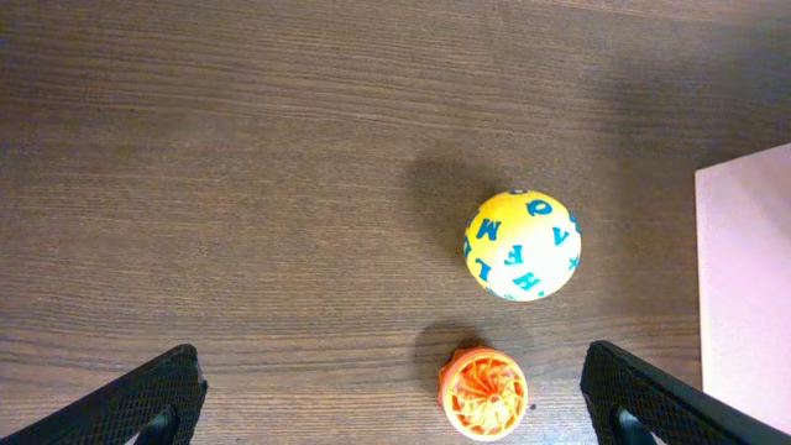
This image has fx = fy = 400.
Does the width of the yellow ball exceed 1.3 inches? Yes
Work out how far the yellow ball is from the camera's viewpoint. Tell me briefly. Roughly 8.3 inches.
distance from camera to the toy at pixel <482, 377>? Answer in a sentence. Its depth is about 9.4 inches.
